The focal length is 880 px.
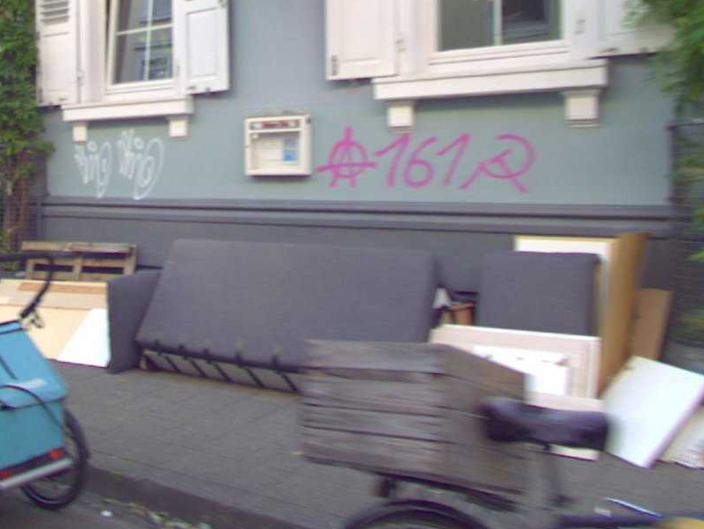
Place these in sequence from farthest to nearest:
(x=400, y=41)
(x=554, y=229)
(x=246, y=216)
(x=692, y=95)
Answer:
1. (x=246, y=216)
2. (x=400, y=41)
3. (x=554, y=229)
4. (x=692, y=95)

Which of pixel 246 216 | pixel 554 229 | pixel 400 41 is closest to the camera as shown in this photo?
pixel 554 229

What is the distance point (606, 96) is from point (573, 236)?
0.80m

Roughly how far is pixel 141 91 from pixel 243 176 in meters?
1.40

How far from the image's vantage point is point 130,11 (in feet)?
25.4

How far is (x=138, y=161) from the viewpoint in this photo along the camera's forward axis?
7.12m

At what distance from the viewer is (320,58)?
20.5ft

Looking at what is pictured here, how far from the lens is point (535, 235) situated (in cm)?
558

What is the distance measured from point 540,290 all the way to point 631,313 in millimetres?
509

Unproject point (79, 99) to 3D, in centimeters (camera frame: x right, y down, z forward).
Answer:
(-238, -139, 737)

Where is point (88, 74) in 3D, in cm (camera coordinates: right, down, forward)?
(-229, -160, 735)

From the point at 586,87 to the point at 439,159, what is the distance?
990 mm

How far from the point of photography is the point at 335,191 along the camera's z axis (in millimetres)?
6310

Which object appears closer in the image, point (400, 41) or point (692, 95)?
point (692, 95)

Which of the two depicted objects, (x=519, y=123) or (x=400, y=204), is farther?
(x=400, y=204)

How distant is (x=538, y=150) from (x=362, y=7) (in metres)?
1.49

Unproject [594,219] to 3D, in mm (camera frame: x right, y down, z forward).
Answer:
(1366, -271, 5497)

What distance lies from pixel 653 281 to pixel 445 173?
1.34 m

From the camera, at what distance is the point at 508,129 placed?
5.67 metres

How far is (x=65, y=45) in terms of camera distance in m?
7.40

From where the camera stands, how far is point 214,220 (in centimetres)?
671

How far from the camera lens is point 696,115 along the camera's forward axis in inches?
195

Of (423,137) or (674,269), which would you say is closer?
(674,269)
